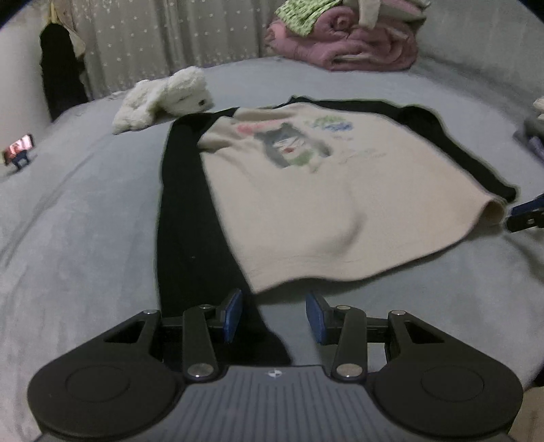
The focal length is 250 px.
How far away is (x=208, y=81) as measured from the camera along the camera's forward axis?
83.8 centimetres

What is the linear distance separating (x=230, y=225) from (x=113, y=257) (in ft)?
0.435

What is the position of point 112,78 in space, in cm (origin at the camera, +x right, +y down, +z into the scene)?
(-154.0, -149.2, 168.2)

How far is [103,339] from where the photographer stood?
0.065 meters

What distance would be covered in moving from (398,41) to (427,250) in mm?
1168

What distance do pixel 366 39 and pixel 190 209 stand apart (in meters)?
1.080

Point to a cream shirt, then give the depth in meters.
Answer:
(306, 211), 0.237 meters

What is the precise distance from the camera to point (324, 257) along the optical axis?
19.7cm

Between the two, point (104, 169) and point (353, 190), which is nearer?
point (353, 190)

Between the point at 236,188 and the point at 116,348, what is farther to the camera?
the point at 236,188

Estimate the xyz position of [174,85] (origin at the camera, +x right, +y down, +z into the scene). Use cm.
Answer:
(-23.0, -34.5, 47.5)

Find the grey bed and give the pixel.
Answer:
(68, 238)

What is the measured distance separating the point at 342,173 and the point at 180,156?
0.206 metres

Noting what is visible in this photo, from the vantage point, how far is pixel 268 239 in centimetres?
21.3

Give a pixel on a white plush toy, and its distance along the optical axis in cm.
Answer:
(163, 99), 49.1 cm

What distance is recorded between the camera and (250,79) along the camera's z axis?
0.780m

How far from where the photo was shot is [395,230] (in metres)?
0.215

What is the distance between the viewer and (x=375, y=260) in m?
0.197

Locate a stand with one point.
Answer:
[19,153]

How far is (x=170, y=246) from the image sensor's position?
0.205 m

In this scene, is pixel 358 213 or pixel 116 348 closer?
pixel 116 348
